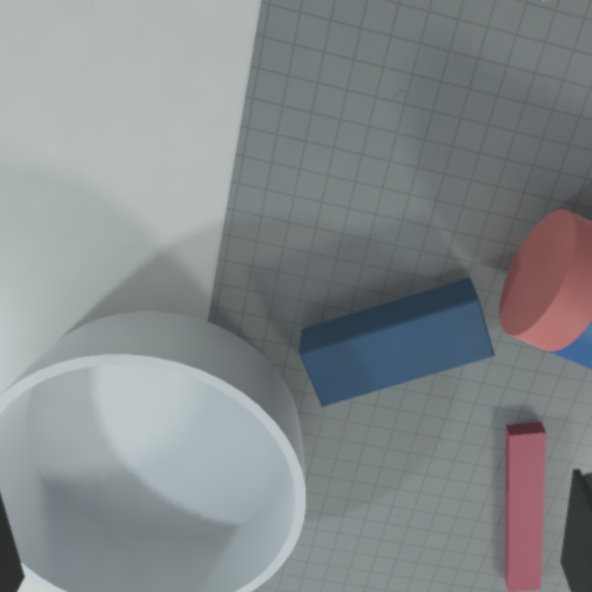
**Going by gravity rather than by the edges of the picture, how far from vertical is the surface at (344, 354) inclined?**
90°.

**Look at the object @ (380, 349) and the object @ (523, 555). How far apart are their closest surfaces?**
5 cm.

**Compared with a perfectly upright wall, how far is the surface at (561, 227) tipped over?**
0°.

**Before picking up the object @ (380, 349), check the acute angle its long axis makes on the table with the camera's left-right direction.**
20°.

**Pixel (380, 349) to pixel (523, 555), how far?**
13 cm.

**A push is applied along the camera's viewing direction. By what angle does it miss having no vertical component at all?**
65°.

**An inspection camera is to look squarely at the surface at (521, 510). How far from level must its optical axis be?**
90°.

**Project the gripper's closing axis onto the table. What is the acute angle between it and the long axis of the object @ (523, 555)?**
86°.

